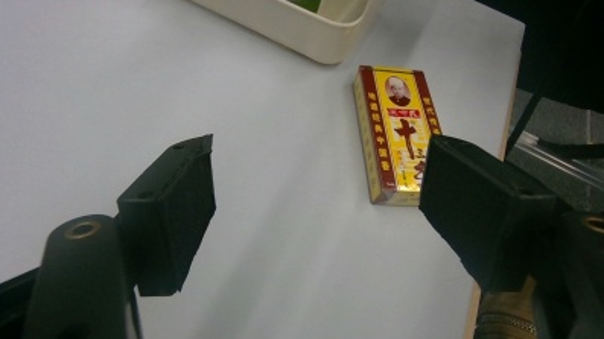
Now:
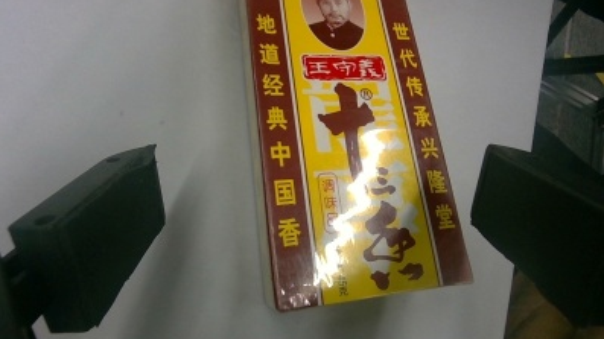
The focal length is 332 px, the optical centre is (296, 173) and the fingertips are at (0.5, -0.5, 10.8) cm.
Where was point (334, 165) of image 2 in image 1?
[401, 146]
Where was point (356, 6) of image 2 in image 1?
[407, 90]
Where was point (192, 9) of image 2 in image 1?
[333, 91]
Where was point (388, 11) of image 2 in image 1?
[421, 93]
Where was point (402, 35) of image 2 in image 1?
[427, 102]
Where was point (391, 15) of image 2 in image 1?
[422, 94]
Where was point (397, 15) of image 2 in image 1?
[425, 94]
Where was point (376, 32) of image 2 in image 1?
[416, 100]
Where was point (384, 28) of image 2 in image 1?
[419, 99]
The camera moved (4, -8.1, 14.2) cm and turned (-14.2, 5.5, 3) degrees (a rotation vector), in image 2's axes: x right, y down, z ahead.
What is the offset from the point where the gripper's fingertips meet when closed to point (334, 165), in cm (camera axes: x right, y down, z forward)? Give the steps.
Same point in image 1: (401, 146)
Lens distortion: small
With the camera's turn undone = (401, 146) rotated by (14.2, -5.5, -3) degrees = (368, 57)
Shift in y = 57 - 165 = -108 px
Pixels from centre = 57 - 173 = -116 px
Depth = (focal length * move down - pixels from centre * move ahead) / shift = (332 * (-8.1) - (-116) * 14.2) / (-108) = (-2689.2 - (-1647.2)) / (-108) = -1042 / (-108) = 9.6 cm
Right of the camera = (x - centre x) * depth / focal length = (334 - 296) * 9.6 / 332 = 1.1 cm
Down from the camera = (y - centre y) * depth / focal length = (165 - 173) * 9.6 / 332 = -0.2 cm
From the fingertips = (right, down, depth) - fingertips = (1.1, -0.2, 9.6) - (0.5, -0.5, 10.8) = (0.6, 0.3, -1.2) cm
Between the fingers? yes
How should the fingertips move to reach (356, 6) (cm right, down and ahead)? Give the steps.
Same point in image 1: (407, 90)
Lens distortion: small
With the camera's turn undone = (407, 90) rotated by (14.2, -5.5, -3) degrees = (375, -7)
Shift in x = 375 - 356 = 19 px
Pixels from centre = 375 - 296 = 79 px
Depth = (focal length * move right - pixels from centre * move ahead) / shift = (332 * 4 - 79 * 14.2) / 19 = (1328 - 1121.8) / 19 = 206.2 / 19 = 10.9 cm
Right of the camera = (x - centre x) * depth / focal length = (356 - 296) * 10.9 / 332 = 2.0 cm
Down from the camera = (y - centre y) * depth / focal length = (6 - 173) * 10.9 / 332 = -5.5 cm
From the fingertips = (right, down, depth) - fingertips = (2.0, -5.5, 10.9) - (0.5, -0.5, 10.8) = (1.5, -5.0, 0.1) cm
Between the fingers? no
